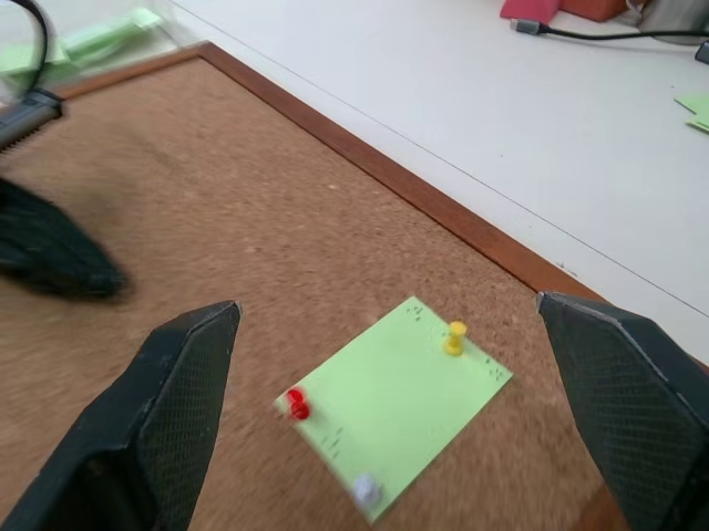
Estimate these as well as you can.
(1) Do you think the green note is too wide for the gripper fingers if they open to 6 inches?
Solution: No.
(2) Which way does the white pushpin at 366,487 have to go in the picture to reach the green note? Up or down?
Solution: up
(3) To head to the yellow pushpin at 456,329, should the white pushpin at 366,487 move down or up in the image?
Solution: up
